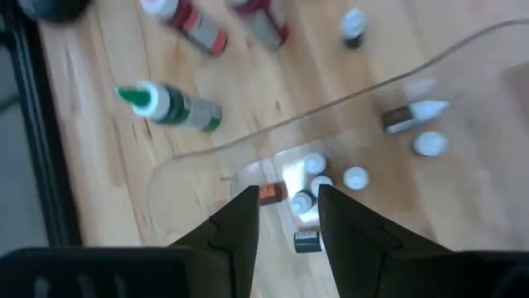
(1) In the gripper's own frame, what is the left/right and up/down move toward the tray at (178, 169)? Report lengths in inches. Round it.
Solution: left by 4, down by 3
